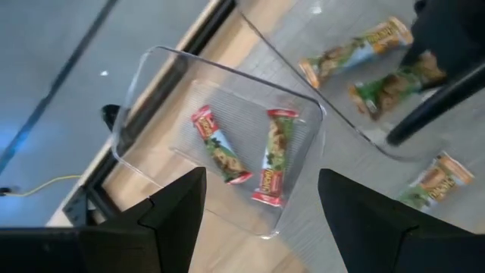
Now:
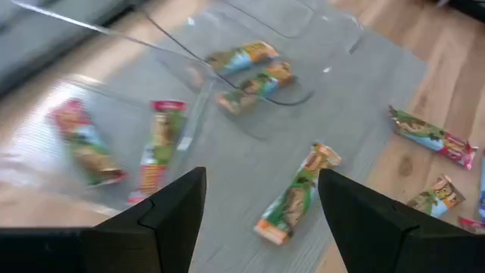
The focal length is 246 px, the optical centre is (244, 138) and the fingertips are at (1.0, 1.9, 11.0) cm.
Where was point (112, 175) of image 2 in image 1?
[239, 175]
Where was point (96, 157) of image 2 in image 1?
[226, 158]
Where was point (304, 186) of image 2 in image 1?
[414, 202]
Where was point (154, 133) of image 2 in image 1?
[270, 141]
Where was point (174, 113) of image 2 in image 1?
[287, 121]
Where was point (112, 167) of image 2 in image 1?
[239, 169]
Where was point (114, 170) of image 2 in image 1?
[241, 171]
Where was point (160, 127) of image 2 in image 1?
[274, 136]
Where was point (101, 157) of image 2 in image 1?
[230, 159]
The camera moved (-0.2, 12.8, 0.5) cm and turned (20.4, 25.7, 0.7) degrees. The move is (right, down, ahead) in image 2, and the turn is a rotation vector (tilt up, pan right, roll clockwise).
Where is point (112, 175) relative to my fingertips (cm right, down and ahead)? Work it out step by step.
Same point in image 1: (239, 175)
Lens distortion: small
With the camera's turn undone = (239, 175) rotated by (-20.4, -25.7, -0.7) degrees = (110, 289)
Parallax in y = 289 − 175 = 114 px
Pixels from centre = 289 − 138 = 151 px
Depth = (focal length × move down − pixels from centre × move ahead) ÷ parallax = (246 × 12.8 − 151 × 0.5) ÷ 114 = (3148.8 − 75.5) ÷ 114 = 3073.3 ÷ 114 = 27.0 cm
Right of the camera = (x − centre x) × depth ÷ focal length = (112 − 244) × 27.0 ÷ 246 = -14.5 cm
Down from the camera = (y − centre y) × depth ÷ focal length = (175 − 138) × 27.0 ÷ 246 = 4.1 cm
From the fingertips = (right, down, depth) − fingertips = (-14.5, 4.1, 27.0) − (1.0, 1.9, 11.0) = (-15.5, 2.2, 16.0) cm
Between the fingers? no
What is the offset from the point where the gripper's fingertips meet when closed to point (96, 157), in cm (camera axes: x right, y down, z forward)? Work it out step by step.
Same point in image 1: (226, 158)
Lens distortion: small
With the camera's turn undone = (226, 158) rotated by (-20.4, -25.7, -0.7) degrees = (93, 267)
Parallax in y = 267 − 157 = 110 px
Pixels from centre = 267 − 138 = 129 px
Depth = (focal length × move down − pixels from centre × move ahead) ÷ parallax = (246 × 12.8 − 129 × 0.5) ÷ 110 = (3148.8 − 64.5) ÷ 110 = 3084.3 ÷ 110 = 28.0 cm
Right of the camera = (x − centre x) × depth ÷ focal length = (96 − 244) × 28.0 ÷ 246 = -16.8 cm
Down from the camera = (y − centre y) × depth ÷ focal length = (157 − 138) × 28.0 ÷ 246 = 2.2 cm
From the fingertips = (right, down, depth) − fingertips = (-16.8, 2.2, 28.0) − (1.0, 1.9, 11.0) = (-17.8, 0.3, 17.0) cm
Between the fingers? no
